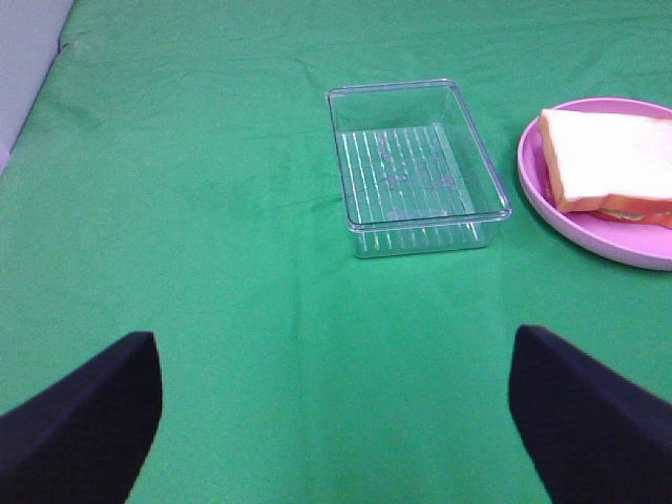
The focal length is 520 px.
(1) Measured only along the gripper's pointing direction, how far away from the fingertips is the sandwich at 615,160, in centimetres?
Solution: 34.4 cm.
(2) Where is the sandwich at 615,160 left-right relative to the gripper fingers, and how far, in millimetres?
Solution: Right 251 mm.
